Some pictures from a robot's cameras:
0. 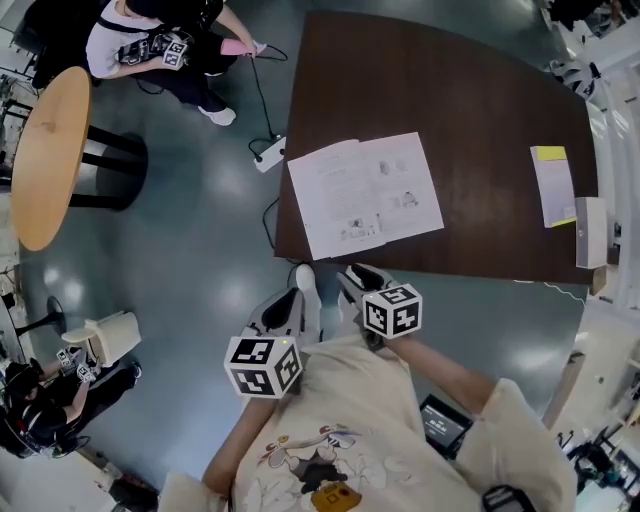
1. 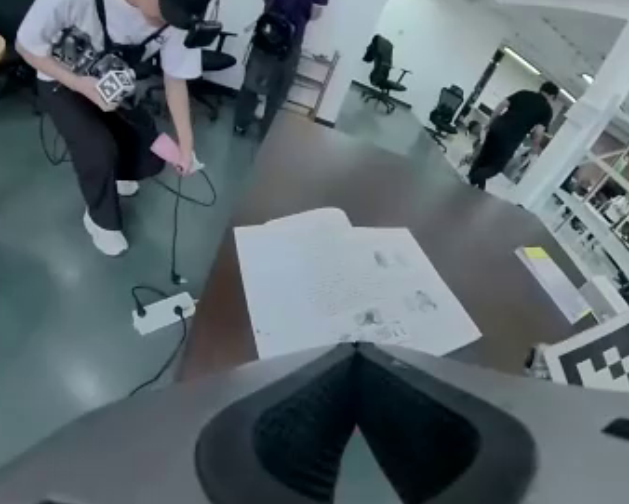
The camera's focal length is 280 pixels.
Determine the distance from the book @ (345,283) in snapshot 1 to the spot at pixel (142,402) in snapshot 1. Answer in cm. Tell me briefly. Approximately 35.7 cm.
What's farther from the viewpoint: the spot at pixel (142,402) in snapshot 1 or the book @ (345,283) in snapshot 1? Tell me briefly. The more distant is the book @ (345,283) in snapshot 1.
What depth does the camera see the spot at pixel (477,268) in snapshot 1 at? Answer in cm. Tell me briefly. It's roughly 57.8 cm from the lens.
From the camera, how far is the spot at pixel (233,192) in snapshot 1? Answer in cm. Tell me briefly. The spot at pixel (233,192) in snapshot 1 sits about 168.2 cm away.
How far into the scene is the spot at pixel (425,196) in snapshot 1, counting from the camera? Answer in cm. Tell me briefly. The depth is 74.2 cm.
